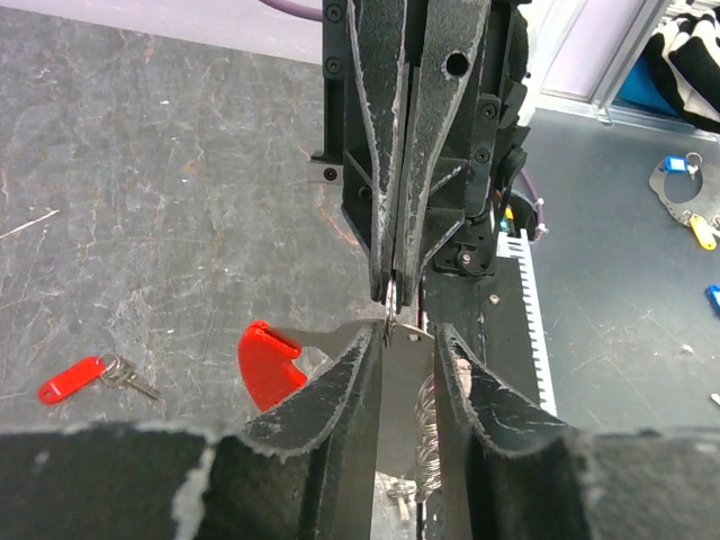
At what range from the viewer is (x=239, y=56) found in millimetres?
716

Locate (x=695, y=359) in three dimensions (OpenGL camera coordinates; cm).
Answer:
(36.2, -9.7, -48.6)

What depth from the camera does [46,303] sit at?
453 mm

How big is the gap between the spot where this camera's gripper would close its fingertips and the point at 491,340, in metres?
0.349

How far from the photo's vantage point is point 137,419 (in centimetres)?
40.0

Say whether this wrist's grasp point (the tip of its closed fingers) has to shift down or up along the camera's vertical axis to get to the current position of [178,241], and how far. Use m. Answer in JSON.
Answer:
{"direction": "up", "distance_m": 0.048}

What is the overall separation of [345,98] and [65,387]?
0.349m

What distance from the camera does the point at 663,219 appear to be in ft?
2.017

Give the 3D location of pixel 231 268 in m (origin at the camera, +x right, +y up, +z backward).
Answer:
(-0.125, 0.002, -0.495)

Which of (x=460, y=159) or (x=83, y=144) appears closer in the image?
(x=460, y=159)

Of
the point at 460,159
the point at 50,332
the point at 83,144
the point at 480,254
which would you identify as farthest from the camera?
the point at 83,144

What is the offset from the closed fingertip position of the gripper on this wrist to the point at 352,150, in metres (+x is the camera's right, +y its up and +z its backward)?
(-0.017, 0.067, -0.047)

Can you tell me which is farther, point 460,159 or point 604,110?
point 604,110

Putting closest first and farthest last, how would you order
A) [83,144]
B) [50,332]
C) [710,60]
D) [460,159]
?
1. [460,159]
2. [50,332]
3. [83,144]
4. [710,60]

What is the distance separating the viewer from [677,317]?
20.37 inches

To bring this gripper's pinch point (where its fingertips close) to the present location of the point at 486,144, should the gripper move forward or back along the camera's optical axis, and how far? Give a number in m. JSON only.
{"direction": "forward", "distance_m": 0.045}

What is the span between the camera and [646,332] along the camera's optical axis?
50.0 centimetres

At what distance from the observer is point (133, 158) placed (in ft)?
1.872

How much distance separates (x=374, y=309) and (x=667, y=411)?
307 mm

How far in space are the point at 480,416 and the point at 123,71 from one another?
2.376 feet

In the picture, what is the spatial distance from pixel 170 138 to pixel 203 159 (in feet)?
0.168

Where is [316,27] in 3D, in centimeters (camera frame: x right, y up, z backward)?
(-6.2, 35.6, -72.4)

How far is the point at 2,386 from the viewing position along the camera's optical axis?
40.7cm

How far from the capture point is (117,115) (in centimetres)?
61.1

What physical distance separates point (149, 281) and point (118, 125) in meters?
0.235

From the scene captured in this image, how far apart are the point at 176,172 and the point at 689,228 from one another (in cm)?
65.0
